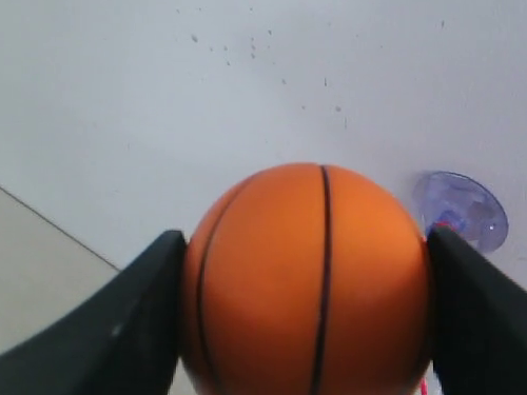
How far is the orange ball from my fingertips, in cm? 3.0
